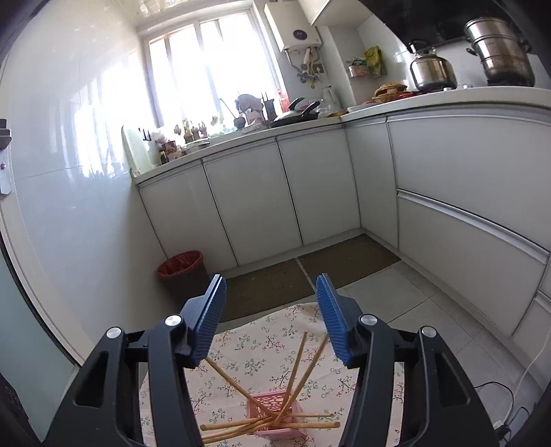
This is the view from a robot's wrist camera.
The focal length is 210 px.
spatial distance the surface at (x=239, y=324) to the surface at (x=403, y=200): 91cm
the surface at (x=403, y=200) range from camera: 78cm
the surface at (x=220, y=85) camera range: 144cm
